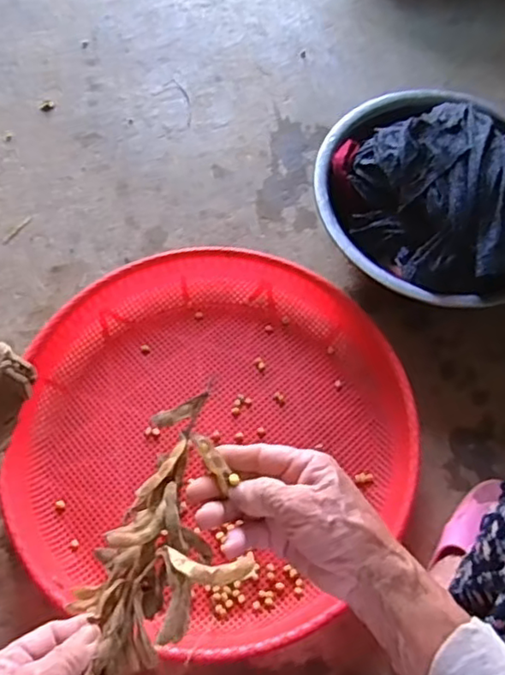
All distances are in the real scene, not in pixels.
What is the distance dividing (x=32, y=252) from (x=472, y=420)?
625mm

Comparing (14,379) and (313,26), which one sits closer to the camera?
(14,379)

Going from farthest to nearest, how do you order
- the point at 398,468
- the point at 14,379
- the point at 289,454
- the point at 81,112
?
the point at 81,112 → the point at 398,468 → the point at 14,379 → the point at 289,454

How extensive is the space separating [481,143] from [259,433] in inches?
17.64

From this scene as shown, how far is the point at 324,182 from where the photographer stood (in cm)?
81.0

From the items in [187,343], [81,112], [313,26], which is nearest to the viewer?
[187,343]

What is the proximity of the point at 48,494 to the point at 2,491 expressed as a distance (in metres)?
0.061

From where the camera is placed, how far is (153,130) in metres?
0.976

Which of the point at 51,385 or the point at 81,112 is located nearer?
the point at 51,385

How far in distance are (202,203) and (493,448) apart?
51.4 cm

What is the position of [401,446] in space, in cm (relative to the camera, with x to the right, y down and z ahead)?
(17.0, 12.4, 72.1)

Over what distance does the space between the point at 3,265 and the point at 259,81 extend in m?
0.513

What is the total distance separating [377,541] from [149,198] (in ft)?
2.194

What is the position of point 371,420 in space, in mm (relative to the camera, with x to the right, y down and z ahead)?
(146, 100, 773)

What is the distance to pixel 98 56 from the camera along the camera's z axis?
1042 millimetres

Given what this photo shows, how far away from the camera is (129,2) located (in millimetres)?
1125

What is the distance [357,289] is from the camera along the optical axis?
858mm

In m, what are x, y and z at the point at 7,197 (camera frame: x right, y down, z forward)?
(-0.355, -0.203, 0.904)

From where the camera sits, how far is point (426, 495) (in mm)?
744

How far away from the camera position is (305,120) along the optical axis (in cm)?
98.7

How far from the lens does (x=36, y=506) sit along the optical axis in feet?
2.330

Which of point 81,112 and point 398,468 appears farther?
point 81,112

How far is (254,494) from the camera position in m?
0.402
